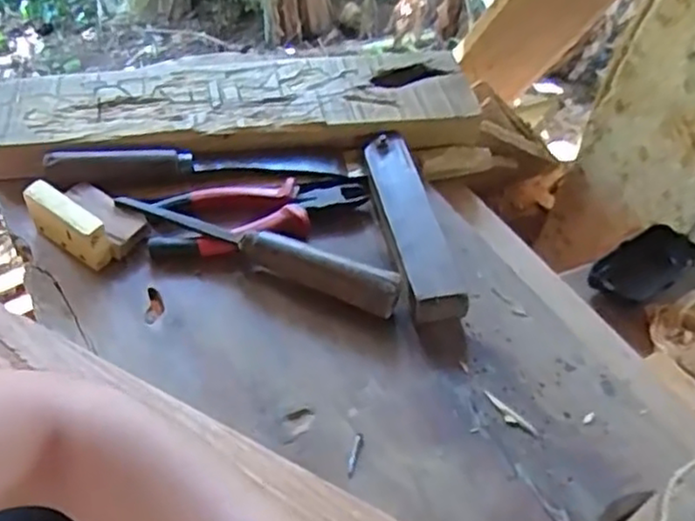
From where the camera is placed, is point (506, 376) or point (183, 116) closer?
point (506, 376)

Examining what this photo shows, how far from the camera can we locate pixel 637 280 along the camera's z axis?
0.70m

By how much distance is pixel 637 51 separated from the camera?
716 millimetres

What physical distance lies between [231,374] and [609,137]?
0.50m

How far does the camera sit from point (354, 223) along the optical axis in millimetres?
589

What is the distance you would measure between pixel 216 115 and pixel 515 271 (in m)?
0.29

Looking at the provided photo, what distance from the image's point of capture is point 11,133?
1.917 ft

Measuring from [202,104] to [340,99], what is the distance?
0.427 ft

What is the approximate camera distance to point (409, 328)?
1.729 ft

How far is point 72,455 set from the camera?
0.34 m

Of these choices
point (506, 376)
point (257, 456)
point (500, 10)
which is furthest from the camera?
point (500, 10)

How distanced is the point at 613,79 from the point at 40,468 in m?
0.65

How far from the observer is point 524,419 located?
490mm

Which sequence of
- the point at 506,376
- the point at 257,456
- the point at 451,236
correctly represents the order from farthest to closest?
the point at 451,236
the point at 506,376
the point at 257,456

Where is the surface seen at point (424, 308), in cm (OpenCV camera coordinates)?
(5.0, 3.4, 51.0)

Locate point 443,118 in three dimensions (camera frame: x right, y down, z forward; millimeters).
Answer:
(81, -130, 651)

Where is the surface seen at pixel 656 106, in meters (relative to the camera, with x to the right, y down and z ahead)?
(0.286, -0.149, 0.723)

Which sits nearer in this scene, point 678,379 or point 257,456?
point 257,456

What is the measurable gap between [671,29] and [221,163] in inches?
16.64

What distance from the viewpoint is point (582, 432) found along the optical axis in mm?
489

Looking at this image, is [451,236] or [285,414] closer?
[285,414]

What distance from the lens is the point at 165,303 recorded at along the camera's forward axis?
0.53 m

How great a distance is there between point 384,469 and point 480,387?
9.4cm
